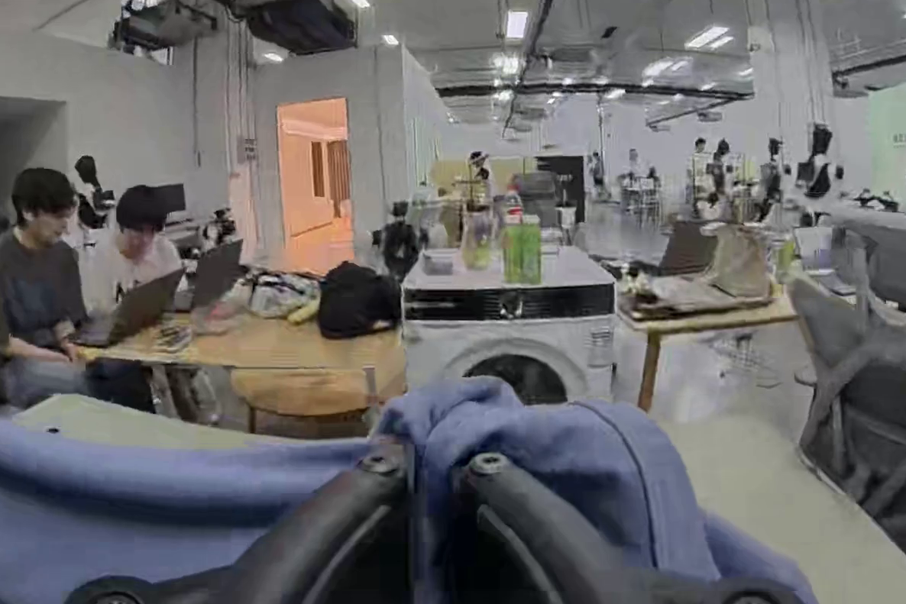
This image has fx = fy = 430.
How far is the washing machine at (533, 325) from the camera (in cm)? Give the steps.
True span ≈ 57.4 cm
Edges: (402, 325), (613, 325)
Apparent span = 613 − 402 = 211 px
Distance from the camera = focal length × true span ÷ apparent span = 430 × 57.4 ÷ 211 = 117.0 cm
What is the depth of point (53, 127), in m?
3.596
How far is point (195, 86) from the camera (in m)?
5.392
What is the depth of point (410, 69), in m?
6.312
